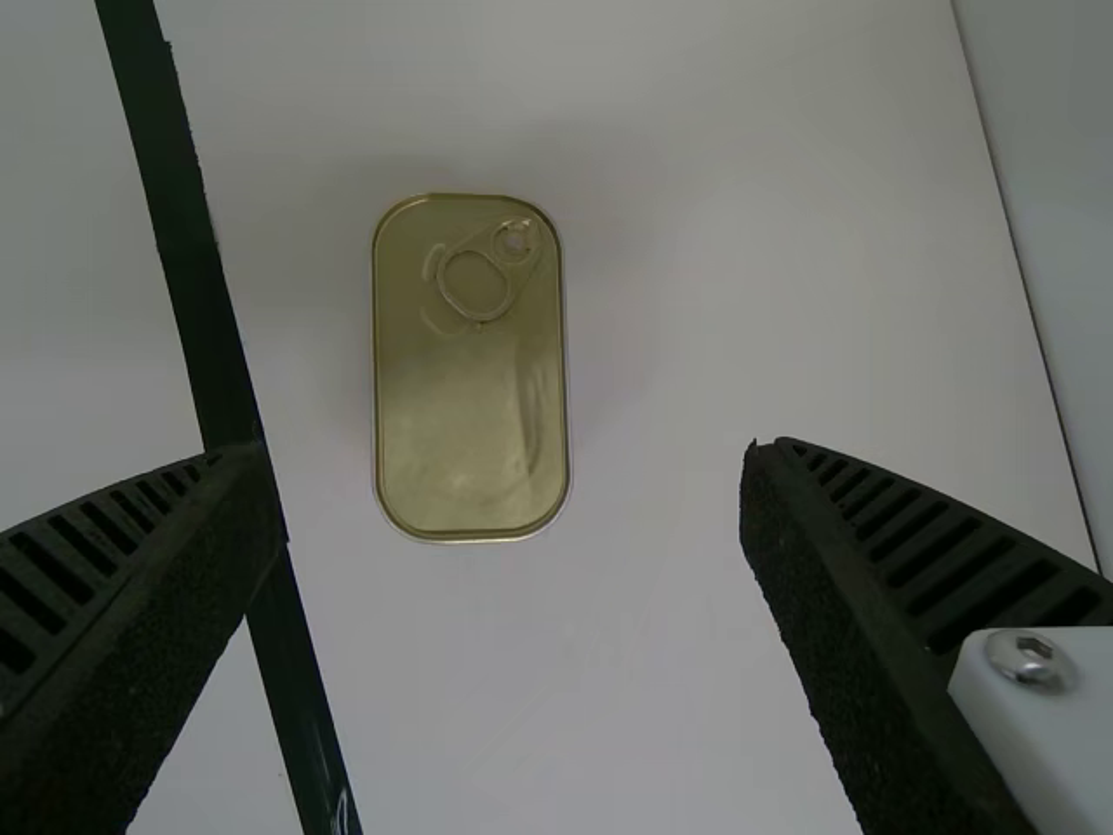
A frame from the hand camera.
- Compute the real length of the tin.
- In the real world, the longest dimension of the tin is about 100 millimetres.
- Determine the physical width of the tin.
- Width-wise, the tin comes in at 55 millimetres.
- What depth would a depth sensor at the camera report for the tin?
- From the lens, the tin is about 198 millimetres away.
